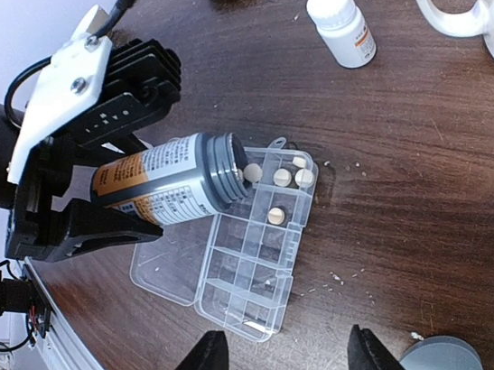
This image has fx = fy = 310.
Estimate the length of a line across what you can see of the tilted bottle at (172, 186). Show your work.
Actual span ≈ 4.9 cm
Endpoints: (161, 144), (182, 221)
Span in pixels = √((182 − 161)² + (221 − 144)²) = 80 px
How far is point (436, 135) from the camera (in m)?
0.172
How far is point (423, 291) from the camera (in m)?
0.153
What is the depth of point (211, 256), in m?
0.225
